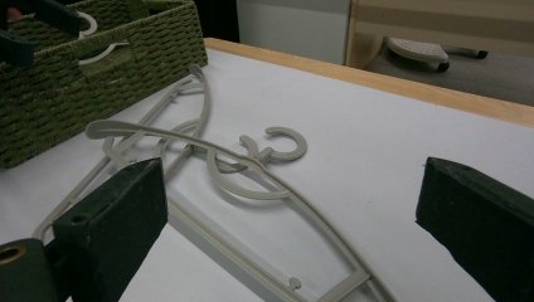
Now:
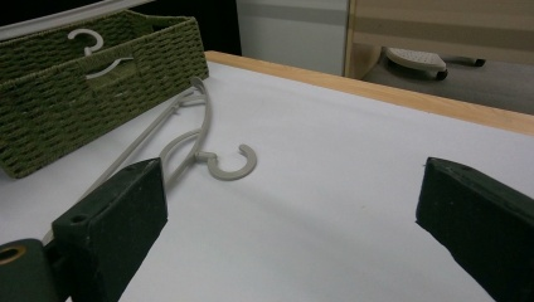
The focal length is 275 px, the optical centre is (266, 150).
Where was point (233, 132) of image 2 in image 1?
[233, 122]
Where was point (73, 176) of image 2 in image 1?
[66, 167]
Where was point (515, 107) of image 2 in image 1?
[517, 100]
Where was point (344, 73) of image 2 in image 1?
[345, 63]
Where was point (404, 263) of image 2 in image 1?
[413, 262]
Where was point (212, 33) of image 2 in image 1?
[210, 20]
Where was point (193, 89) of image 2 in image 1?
[191, 77]
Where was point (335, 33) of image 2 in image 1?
[337, 22]
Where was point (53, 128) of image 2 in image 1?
[44, 116]
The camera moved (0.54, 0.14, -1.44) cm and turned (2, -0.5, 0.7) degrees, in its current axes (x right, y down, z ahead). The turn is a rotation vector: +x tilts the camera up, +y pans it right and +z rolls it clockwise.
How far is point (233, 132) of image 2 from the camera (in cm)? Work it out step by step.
Match in image 1: (233, 122)
Lens distortion: small
Corrected for the turn = (233, 122) rotated by (-2, 0.5, -0.7) degrees = (235, 132)
Shift in x = 235 − 233 = 2 px, too small to triangulate
Depth ≈ 41.8 cm
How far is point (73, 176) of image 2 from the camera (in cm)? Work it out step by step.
Match in image 1: (66, 167)
Lens distortion: small
Corrected for the turn = (66, 167) rotated by (-2, 0.5, -0.7) degrees = (69, 179)
Shift in x = 69 − 73 = -4 px, too small to triangulate
Depth ≈ 37.3 cm
